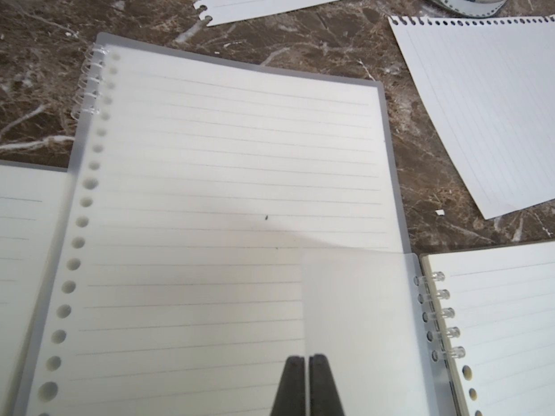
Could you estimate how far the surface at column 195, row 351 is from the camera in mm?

Approx. 145 mm

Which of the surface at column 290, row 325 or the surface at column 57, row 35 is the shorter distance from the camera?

The surface at column 290, row 325

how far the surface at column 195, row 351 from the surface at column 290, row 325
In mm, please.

Approx. 46 mm

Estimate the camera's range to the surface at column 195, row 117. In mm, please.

Approx. 184 mm

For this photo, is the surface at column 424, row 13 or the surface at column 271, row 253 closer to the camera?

The surface at column 271, row 253

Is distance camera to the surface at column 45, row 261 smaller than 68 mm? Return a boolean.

False

